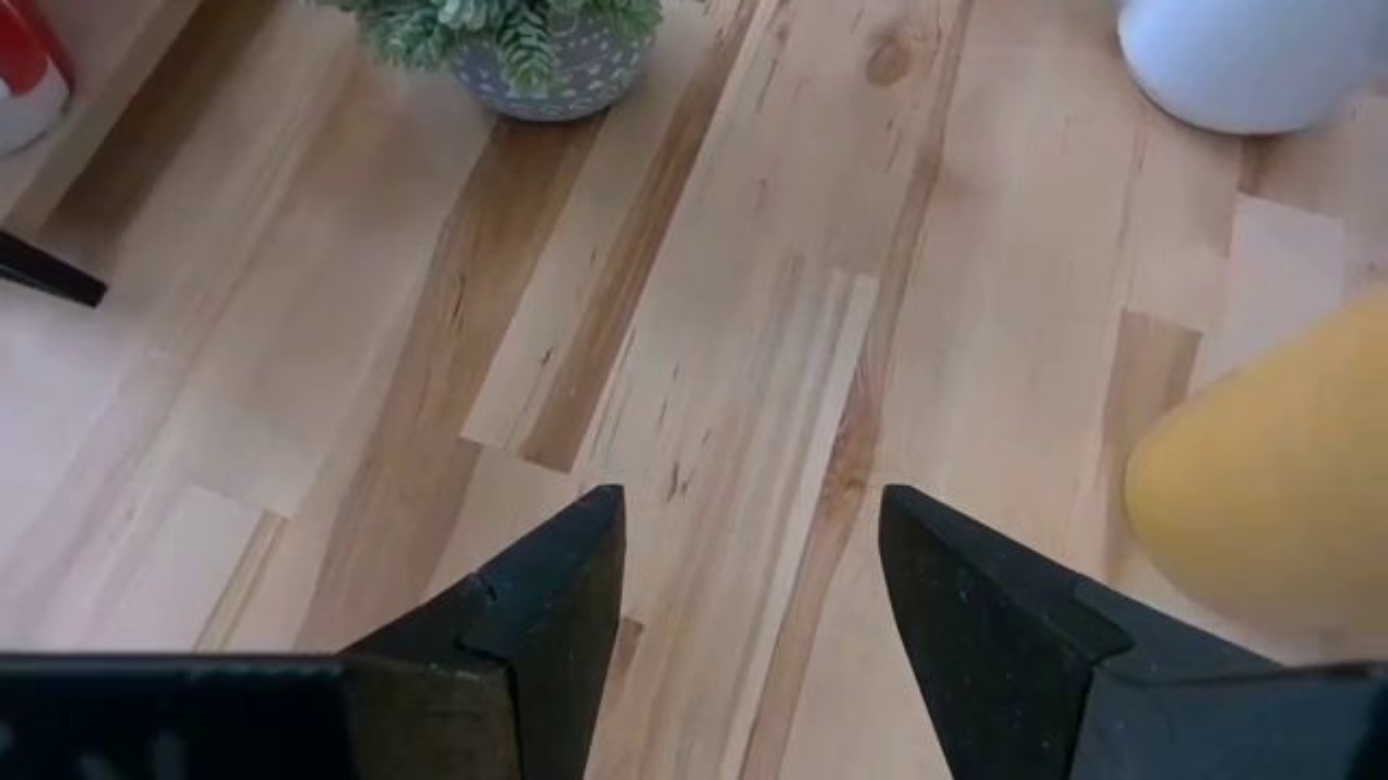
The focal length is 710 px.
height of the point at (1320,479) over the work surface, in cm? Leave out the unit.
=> 8.7
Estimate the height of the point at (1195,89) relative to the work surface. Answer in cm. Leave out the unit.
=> 1.8
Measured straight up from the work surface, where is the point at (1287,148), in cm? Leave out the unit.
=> 0.0
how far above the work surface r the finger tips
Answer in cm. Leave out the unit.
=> 14.1
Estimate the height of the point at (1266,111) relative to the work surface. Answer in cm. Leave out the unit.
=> 2.0
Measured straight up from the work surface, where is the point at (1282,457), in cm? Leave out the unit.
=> 7.8
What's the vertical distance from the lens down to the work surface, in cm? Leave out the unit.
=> 25.1
